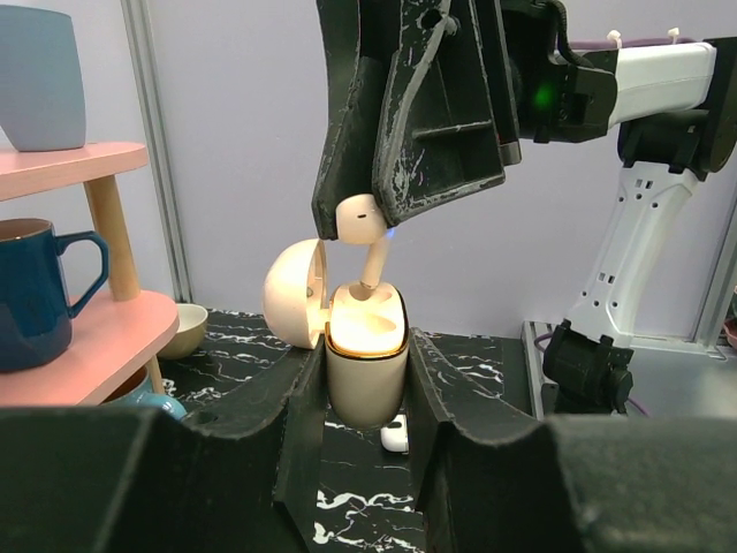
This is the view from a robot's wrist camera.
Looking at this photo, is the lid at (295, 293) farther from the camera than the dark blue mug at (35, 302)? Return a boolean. False
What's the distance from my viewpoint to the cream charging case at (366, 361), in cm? 11.1
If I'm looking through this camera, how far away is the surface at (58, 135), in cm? 37.9
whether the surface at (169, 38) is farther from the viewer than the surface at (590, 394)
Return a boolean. True
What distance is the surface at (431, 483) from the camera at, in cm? 7.6
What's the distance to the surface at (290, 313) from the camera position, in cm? 11.2
